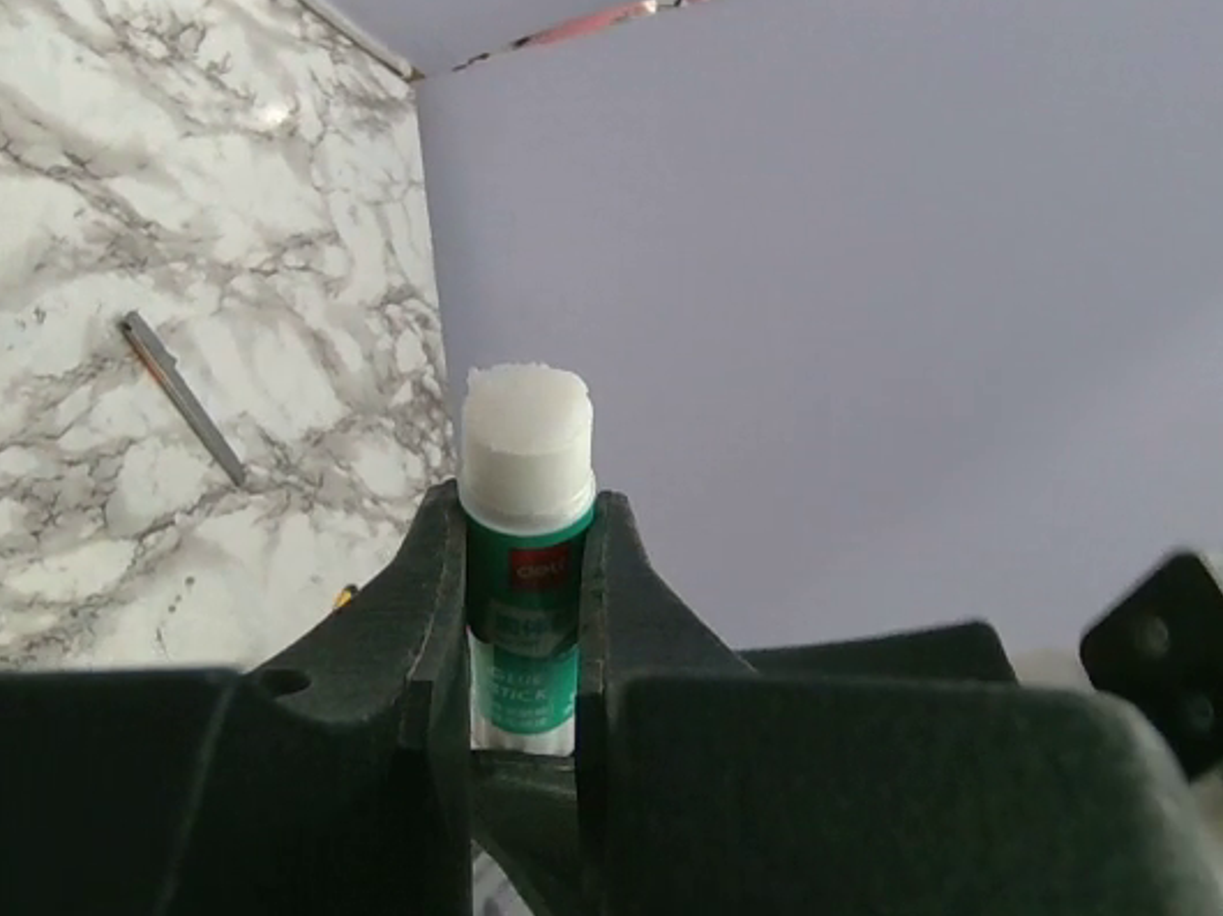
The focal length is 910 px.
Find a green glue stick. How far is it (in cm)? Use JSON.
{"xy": [529, 490], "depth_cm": 11.8}
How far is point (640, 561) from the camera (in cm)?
10.8
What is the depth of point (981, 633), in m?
0.20
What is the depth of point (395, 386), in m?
0.78
